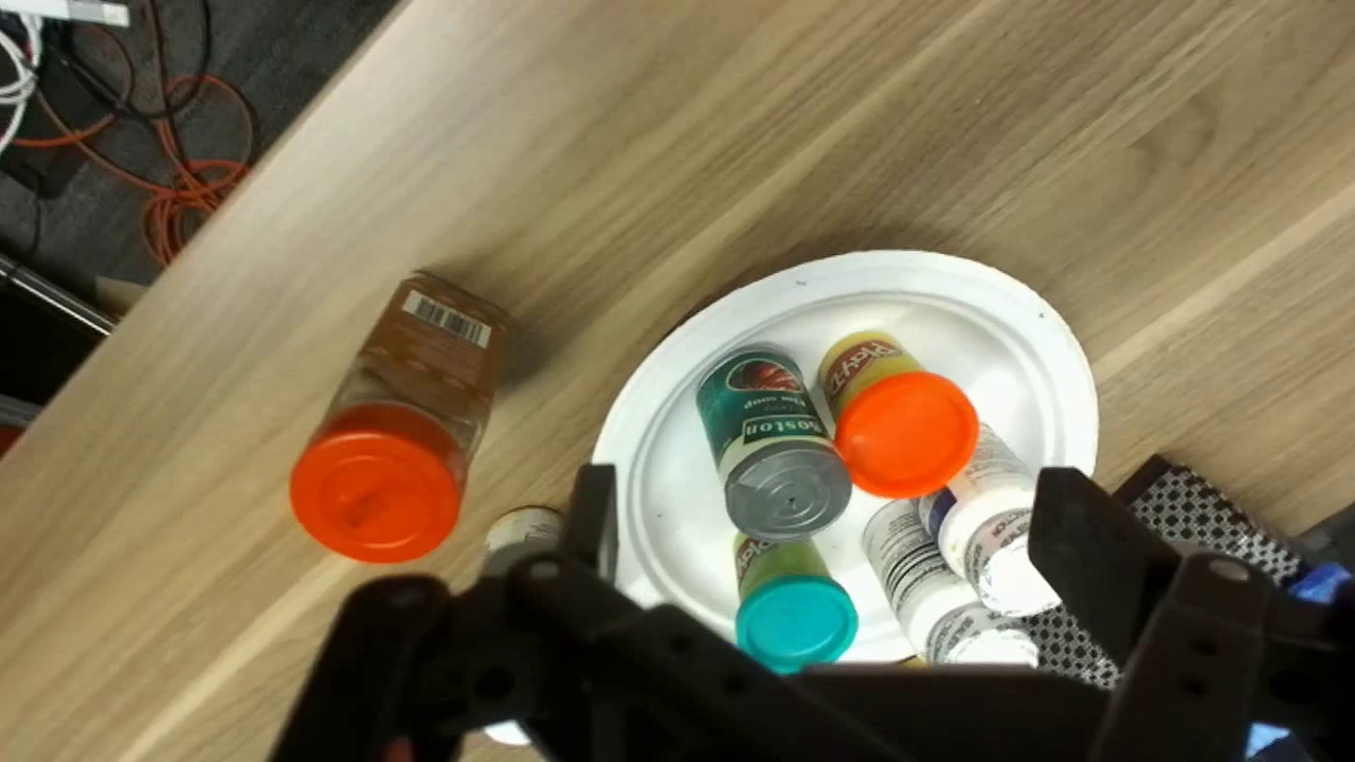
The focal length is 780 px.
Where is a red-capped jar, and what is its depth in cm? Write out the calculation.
Position in the image: (408, 413)
Edge pixels: (339, 387), (471, 460)
Apparent span = √((471 - 339)² + (460 - 387)²) = 151 px
Physical span ≈ 4.2 cm
Depth = focal length × physical span / apparent span = 780 × 4.2 / 151 = 21.7 cm
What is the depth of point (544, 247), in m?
0.287
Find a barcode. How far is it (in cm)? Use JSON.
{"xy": [447, 320], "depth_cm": 26.5}
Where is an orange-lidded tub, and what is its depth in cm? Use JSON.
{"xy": [895, 413], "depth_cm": 27.0}
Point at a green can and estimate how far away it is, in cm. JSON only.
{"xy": [776, 445], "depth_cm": 26.2}
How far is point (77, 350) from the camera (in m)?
1.311
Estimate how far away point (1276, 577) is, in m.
0.319
